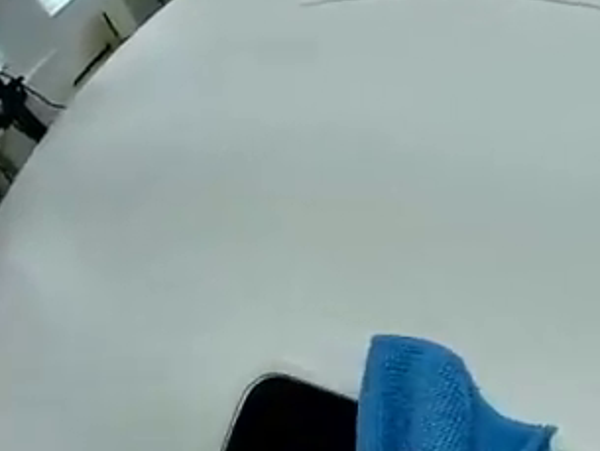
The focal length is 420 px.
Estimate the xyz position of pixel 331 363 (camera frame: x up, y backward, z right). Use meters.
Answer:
(-0.055, -0.159, 0.012)

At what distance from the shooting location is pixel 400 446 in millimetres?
101

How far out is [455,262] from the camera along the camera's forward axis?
0.164m

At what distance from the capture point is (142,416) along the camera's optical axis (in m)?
0.187

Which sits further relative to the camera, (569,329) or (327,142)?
(327,142)

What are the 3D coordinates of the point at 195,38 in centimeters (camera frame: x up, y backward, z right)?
(24.2, -48.4, -14.4)

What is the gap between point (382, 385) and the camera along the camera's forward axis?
114 millimetres

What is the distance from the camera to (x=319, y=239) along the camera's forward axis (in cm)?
20.0

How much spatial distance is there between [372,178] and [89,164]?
1.054 ft

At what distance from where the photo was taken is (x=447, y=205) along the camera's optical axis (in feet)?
0.600

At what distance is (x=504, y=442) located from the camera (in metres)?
0.091

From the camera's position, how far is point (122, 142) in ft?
1.245

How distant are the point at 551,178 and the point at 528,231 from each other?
0.115ft

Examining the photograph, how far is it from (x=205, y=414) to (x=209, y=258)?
0.085 meters

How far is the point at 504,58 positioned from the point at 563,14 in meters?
0.097

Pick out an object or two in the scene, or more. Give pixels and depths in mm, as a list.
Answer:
- big white table [547, 184]: 169 mm
- blue cloth [439, 436]: 95 mm

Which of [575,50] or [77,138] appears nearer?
[575,50]

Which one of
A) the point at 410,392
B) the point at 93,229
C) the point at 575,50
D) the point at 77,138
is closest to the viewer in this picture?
the point at 410,392
